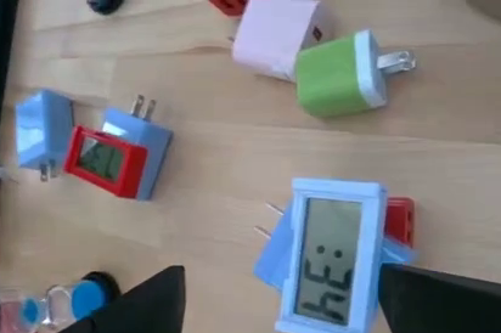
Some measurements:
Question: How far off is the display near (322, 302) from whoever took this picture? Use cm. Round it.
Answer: about 15 cm

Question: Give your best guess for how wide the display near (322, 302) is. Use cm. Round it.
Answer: about 2 cm

